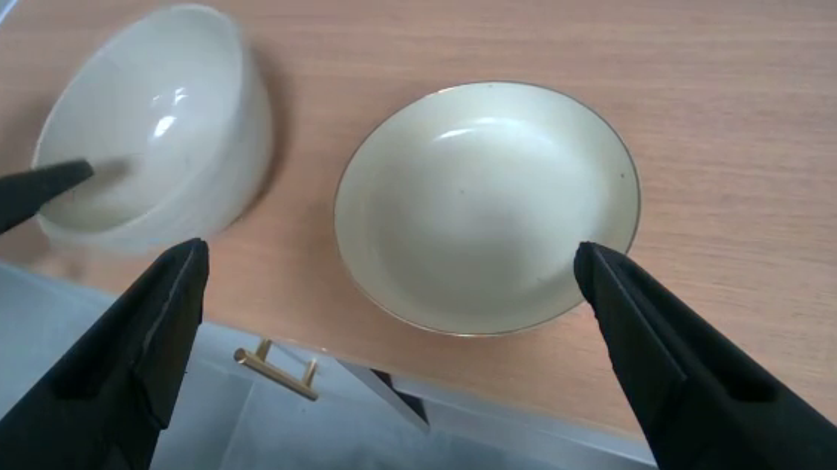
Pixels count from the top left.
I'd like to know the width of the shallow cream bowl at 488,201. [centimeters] 16.9
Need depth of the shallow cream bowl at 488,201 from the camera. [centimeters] 28.9
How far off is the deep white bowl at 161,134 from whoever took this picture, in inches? 15.7
